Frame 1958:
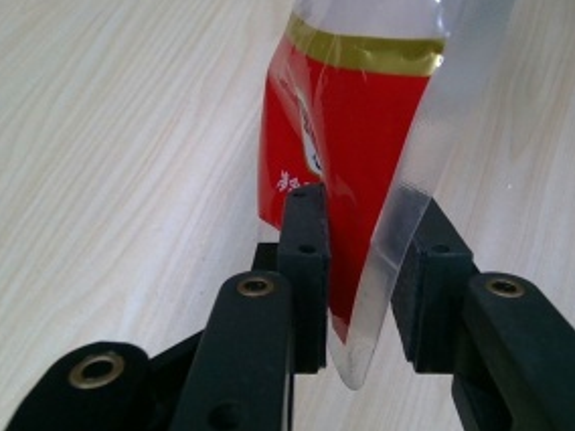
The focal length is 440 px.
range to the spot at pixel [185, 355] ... 7 centimeters
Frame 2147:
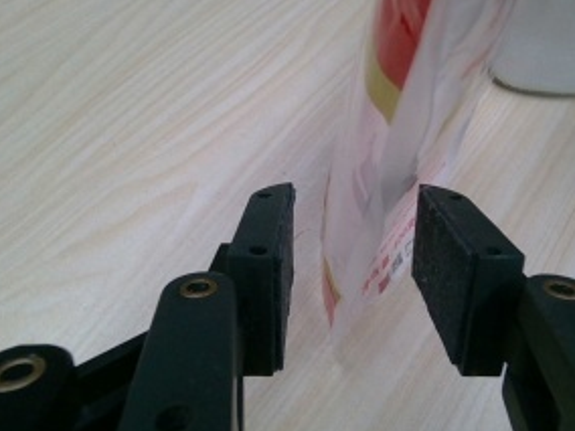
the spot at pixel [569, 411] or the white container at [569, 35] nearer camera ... The spot at pixel [569, 411]
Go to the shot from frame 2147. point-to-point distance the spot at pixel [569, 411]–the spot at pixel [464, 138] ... 20 centimeters
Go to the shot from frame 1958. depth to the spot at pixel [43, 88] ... 31 centimeters
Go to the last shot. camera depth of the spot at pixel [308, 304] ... 19 centimeters
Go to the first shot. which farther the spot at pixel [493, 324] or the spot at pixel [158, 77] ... The spot at pixel [158, 77]
